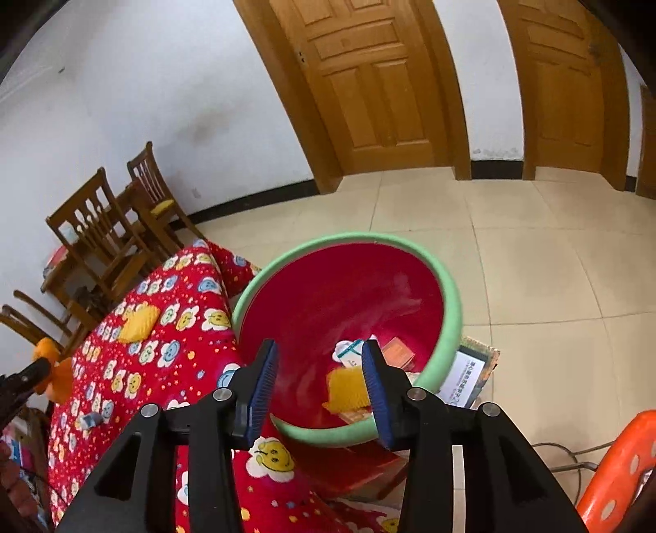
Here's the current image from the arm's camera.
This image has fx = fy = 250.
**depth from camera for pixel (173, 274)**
14.5 inches.

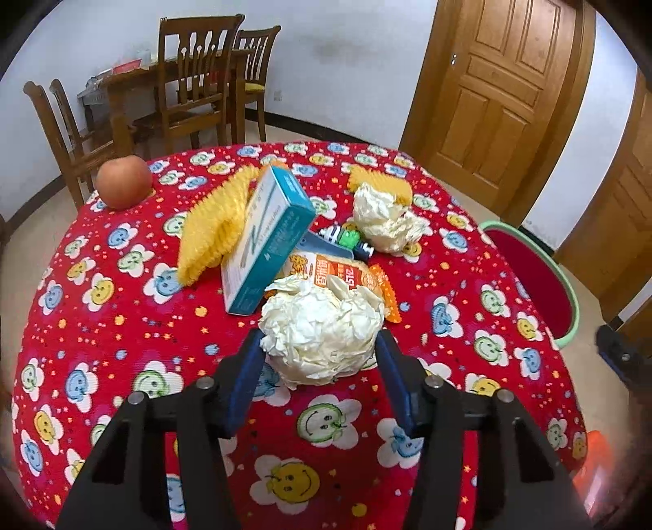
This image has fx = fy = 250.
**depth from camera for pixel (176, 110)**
30.9 inches.

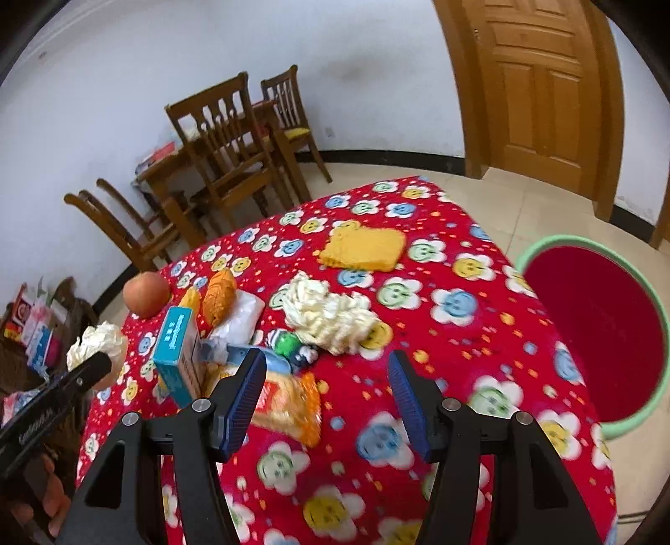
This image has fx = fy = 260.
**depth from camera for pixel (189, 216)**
44.2 inches.

